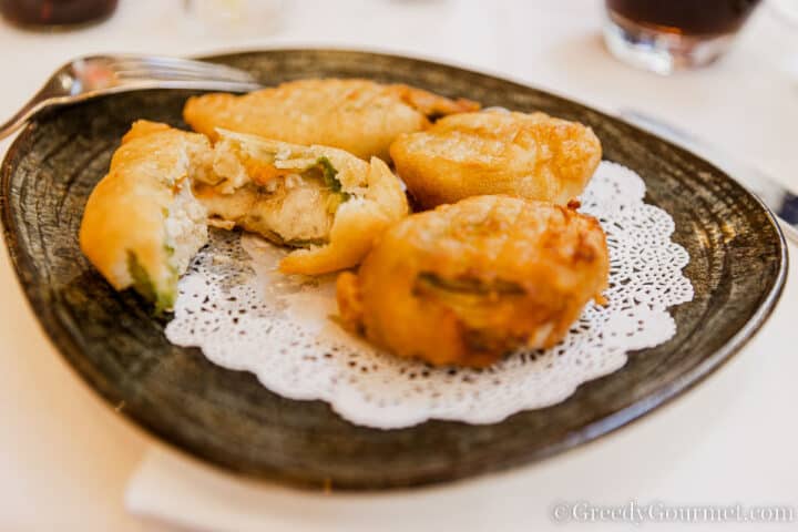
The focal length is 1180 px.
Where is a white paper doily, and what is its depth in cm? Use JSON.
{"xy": [410, 388], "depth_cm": 34.0}
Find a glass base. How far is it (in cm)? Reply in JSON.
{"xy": [661, 47], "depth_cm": 56.7}
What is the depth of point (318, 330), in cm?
36.1
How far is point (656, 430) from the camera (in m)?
0.347
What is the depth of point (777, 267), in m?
0.376
